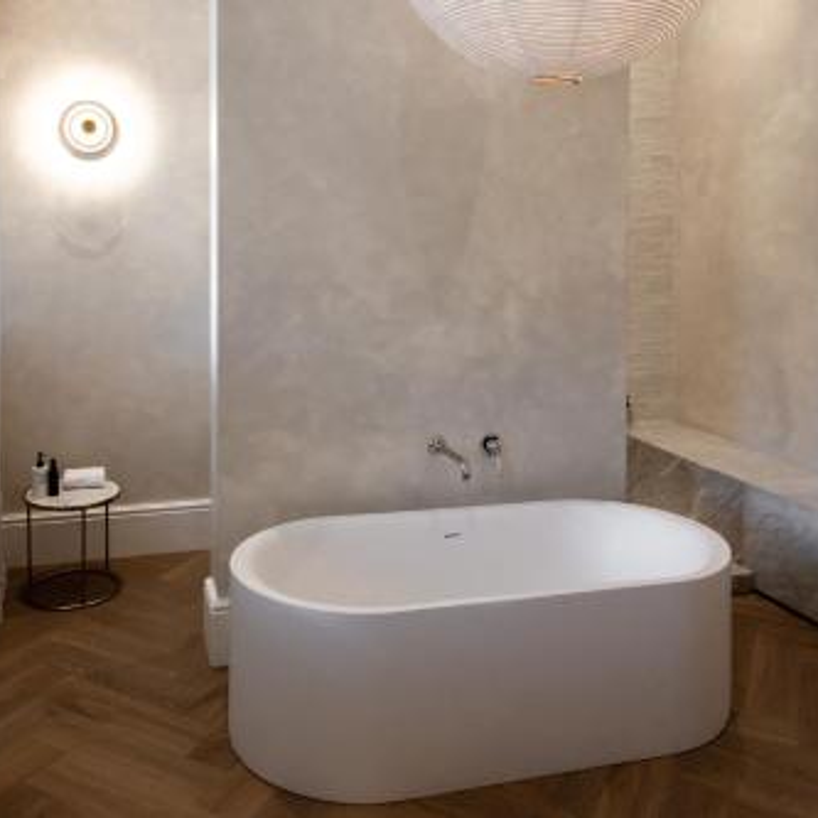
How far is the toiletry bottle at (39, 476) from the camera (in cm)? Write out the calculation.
Edges: (40, 451), (38, 495)
Real size ~ 18.4 cm
Size in pixels = sqrt((40 - 38)**2 + (495 - 451)**2) = 44 px
Focal length ~ 890 px
Depth = focal length * real size / size in pixels = 890 * 18.4 / 44 = 372.2 cm
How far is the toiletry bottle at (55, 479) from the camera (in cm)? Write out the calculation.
Edges: (55, 457), (53, 496)
Real size ~ 16.1 cm
Size in pixels = sqrt((55 - 53)**2 + (496 - 457)**2) = 39 px
Depth = focal length * real size / size in pixels = 890 * 16.1 / 39 = 367.4 cm
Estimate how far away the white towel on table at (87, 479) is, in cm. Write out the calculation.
Edges: (61, 479), (107, 476)
Real size ~ 19.3 cm
Size in pixels = sqrt((107 - 61)**2 + (479 - 476)**2) = 46 px
Depth = focal length * real size / size in pixels = 890 * 19.3 / 46 = 373.4 cm
